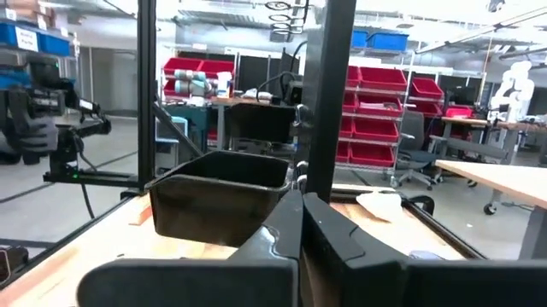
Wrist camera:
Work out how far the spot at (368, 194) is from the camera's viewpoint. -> 80.1 centimeters.
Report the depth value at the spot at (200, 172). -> 29.2 centimeters.
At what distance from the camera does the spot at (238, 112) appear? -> 45.2 centimeters.
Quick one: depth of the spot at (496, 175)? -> 123.1 centimeters.
